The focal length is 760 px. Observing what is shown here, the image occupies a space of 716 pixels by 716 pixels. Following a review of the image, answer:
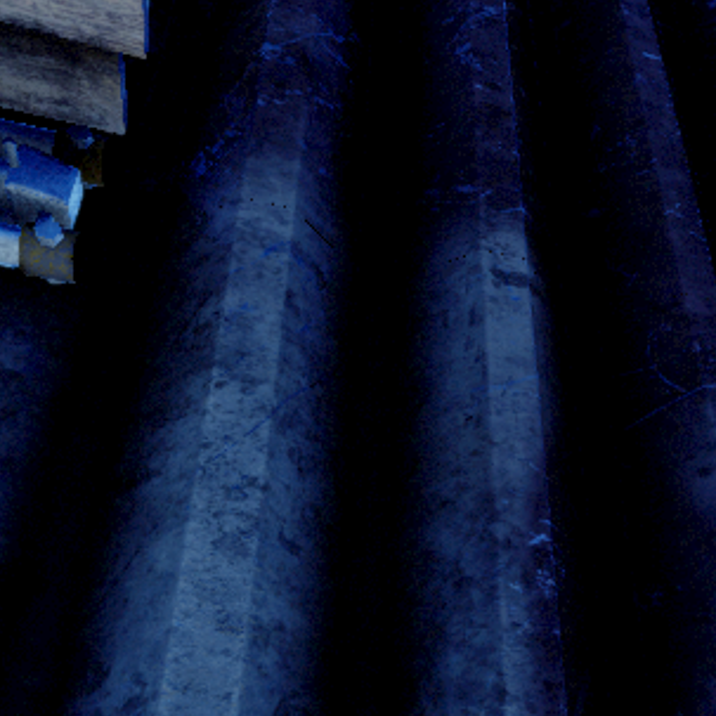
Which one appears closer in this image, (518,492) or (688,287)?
(518,492)

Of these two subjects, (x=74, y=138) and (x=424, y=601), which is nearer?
(x=424, y=601)

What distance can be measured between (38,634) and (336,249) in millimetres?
943

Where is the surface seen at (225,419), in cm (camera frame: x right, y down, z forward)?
(-21, 11, 130)

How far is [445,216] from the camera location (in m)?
1.79

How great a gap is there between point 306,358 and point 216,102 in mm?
734

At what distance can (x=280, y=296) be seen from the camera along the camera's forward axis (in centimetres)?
148

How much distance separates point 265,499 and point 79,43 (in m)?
0.70

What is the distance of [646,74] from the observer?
2235 mm

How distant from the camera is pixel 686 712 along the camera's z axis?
3.99 feet

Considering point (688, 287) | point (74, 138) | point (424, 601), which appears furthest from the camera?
point (688, 287)

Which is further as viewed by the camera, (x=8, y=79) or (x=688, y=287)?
(x=688, y=287)

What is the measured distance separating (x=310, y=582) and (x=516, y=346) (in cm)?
63

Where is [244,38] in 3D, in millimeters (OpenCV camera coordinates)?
(-240, -727, 1989)

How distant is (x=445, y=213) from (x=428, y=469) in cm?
66

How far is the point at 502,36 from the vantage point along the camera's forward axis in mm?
2168

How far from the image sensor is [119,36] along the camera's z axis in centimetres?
115

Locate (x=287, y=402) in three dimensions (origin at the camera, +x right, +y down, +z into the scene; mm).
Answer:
(-113, 91, 1372)

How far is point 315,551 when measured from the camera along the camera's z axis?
1284 millimetres

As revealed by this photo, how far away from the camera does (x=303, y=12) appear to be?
202 centimetres

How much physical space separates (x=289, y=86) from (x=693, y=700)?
60.9 inches

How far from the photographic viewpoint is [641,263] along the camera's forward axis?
1.84 metres

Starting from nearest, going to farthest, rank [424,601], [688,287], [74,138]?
[424,601], [74,138], [688,287]
